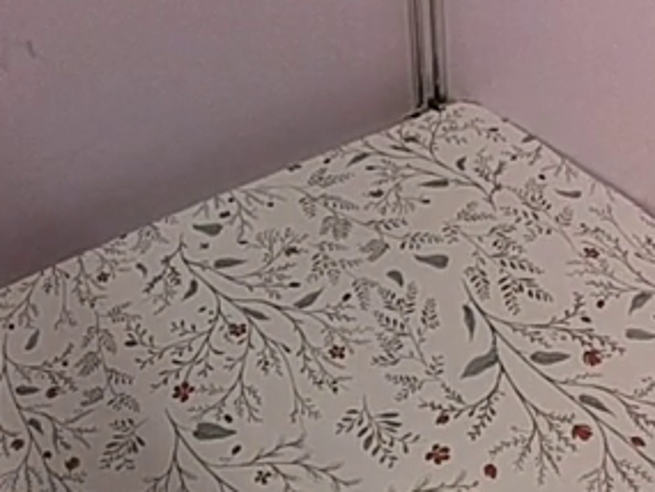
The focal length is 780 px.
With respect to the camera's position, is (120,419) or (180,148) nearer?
(120,419)

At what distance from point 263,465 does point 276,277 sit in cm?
20.5

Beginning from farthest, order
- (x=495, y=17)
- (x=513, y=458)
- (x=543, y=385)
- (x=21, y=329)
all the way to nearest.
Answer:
(x=495, y=17)
(x=21, y=329)
(x=543, y=385)
(x=513, y=458)

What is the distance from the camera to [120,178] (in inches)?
31.88

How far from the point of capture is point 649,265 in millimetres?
655

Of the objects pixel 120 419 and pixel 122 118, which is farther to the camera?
pixel 122 118

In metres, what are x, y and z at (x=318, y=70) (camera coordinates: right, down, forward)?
(-0.011, -0.199, 0.874)

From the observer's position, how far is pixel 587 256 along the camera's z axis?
26.58 inches

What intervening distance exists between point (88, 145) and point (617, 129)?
0.524 meters

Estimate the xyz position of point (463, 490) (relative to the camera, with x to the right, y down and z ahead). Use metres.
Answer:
(0.092, 0.165, 0.507)

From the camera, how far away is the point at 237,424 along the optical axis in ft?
1.885

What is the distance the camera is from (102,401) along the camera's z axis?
0.606 metres

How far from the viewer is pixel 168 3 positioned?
0.742m

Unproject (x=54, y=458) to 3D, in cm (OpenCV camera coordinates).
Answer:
(-21.1, 16.2, 56.4)

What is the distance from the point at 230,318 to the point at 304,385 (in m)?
0.104

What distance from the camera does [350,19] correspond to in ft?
2.827

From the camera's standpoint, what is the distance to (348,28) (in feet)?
2.847

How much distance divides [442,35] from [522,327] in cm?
43.2

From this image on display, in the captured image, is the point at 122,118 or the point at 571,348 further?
the point at 122,118

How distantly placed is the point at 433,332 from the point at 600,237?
0.196 m

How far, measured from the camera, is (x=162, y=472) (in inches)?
21.49

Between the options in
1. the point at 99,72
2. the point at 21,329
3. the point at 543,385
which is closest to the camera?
the point at 543,385

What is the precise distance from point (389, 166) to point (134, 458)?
412mm
